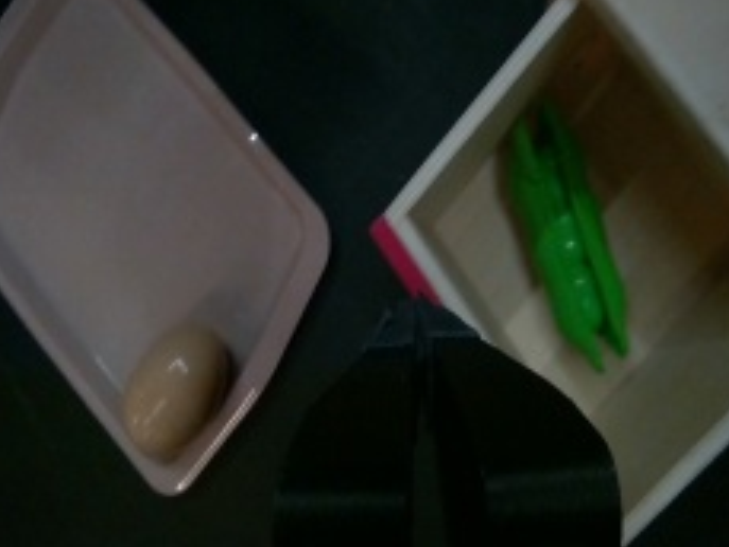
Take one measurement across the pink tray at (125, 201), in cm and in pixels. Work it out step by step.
True size ≈ 17.4 cm
Edges: (11, 304), (240, 117)
Size in pixels = √((240 - 11)² + (304 - 117)²) = 296 px
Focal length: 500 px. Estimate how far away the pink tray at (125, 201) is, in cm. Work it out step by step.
Depth = focal length · true size / size in pixels = 500 · 17.4 / 296 = 29.4 cm
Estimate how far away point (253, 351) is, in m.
0.288
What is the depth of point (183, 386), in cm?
25.7
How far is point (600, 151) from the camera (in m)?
0.256
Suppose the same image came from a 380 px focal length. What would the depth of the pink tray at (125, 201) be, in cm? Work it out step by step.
Depth = focal length · true size / size in pixels = 380 · 17.4 / 296 = 22.3 cm
